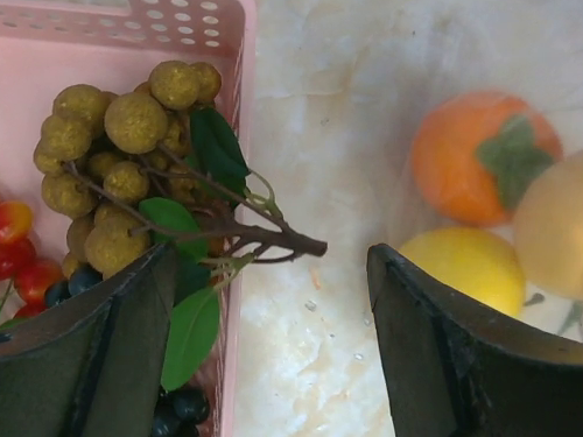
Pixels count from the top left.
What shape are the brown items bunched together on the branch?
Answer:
They are round, like small balls.
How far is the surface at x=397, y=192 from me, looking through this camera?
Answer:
About 0.308 metres
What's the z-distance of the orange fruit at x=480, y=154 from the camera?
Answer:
About 0.245 metres
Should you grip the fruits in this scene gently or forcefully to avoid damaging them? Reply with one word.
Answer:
Gently
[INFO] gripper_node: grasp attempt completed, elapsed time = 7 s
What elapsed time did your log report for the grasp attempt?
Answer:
7 seconds
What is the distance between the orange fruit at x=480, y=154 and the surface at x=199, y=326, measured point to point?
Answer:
About 0.169 metres
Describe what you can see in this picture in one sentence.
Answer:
Dark gripper fingers reach over a pale marbled surface, with a pink basket holding a leafy bunch of brown round fruits, small red and dark fruits on the left, and larger orange, yellow and peach-coloured fruits on the right.
